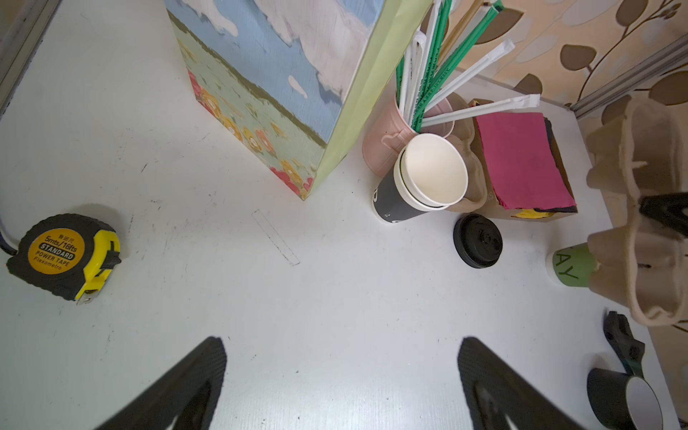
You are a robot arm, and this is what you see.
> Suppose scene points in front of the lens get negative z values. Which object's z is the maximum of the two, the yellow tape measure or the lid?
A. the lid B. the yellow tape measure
B. the yellow tape measure
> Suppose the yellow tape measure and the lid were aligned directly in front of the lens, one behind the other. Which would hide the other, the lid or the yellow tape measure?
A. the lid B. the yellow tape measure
B. the yellow tape measure
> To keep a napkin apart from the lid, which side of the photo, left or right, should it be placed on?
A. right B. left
B. left
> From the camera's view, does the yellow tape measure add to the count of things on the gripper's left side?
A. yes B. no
A. yes
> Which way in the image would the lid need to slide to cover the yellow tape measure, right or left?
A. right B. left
B. left
